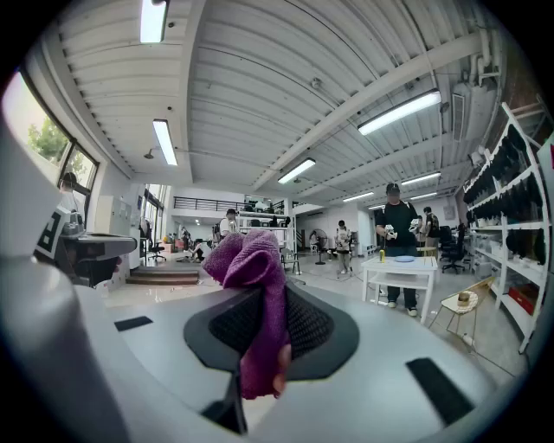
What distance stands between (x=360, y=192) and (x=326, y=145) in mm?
3505

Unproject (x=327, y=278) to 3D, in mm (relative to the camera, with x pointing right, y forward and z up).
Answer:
(1353, 3194, -1567)

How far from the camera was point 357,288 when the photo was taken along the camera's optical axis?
2.320 m

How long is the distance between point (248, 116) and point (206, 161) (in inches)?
65.91

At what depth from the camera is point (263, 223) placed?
13.367ft

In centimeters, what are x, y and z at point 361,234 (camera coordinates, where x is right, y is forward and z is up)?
(372.9, 518.0, -64.1)

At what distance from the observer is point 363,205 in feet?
17.623

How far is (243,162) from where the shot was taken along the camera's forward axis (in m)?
2.885

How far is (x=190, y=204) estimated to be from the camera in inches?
236.60

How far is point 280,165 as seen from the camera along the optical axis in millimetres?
2845

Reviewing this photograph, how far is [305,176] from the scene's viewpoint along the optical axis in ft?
12.487

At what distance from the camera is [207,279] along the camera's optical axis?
3058 millimetres

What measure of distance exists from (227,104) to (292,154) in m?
1.467

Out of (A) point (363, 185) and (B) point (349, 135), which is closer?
(B) point (349, 135)

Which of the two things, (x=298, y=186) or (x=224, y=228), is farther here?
(x=298, y=186)

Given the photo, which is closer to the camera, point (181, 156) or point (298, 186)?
point (181, 156)

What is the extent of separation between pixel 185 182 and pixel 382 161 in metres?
5.346
